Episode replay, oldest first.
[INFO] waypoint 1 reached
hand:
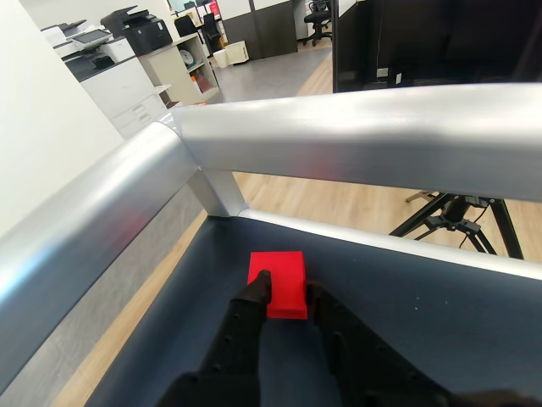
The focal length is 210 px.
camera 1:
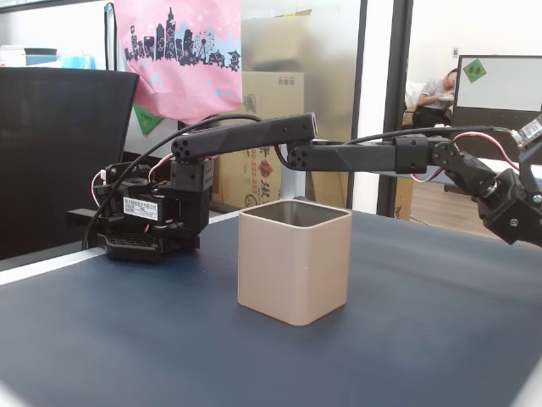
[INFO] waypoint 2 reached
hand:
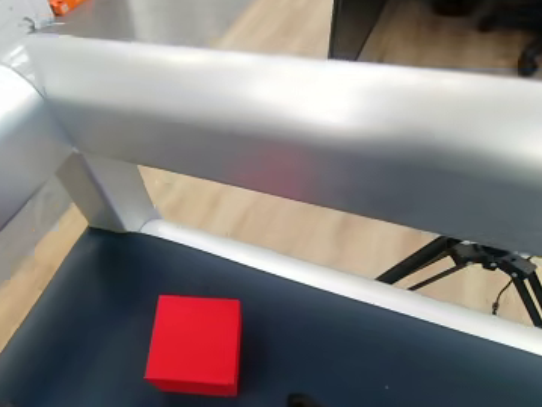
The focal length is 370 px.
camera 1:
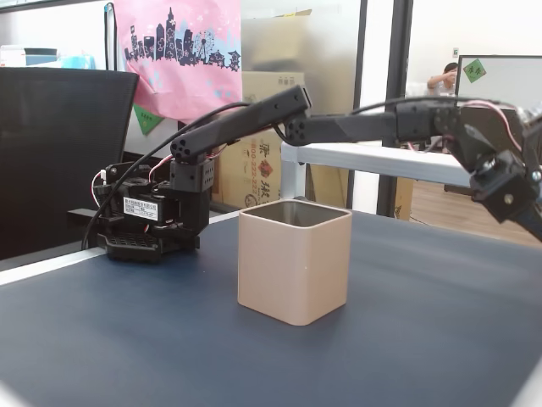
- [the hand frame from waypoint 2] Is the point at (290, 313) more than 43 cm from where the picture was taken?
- no
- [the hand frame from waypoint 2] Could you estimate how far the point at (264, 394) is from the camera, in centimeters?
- roughly 17.9 cm
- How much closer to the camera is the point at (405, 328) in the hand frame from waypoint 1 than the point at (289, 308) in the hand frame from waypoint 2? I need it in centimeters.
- 6.5 cm
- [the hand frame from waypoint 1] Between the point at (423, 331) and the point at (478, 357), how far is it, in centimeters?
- roughly 3.0 cm
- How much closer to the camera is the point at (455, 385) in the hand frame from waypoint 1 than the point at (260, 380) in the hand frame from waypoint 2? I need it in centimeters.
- 6.4 cm
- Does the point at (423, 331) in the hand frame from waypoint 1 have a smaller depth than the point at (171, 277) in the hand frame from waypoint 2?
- yes
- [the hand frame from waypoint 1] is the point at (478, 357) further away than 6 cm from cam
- yes
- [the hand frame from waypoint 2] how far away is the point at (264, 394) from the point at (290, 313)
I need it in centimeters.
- roughly 4.5 cm
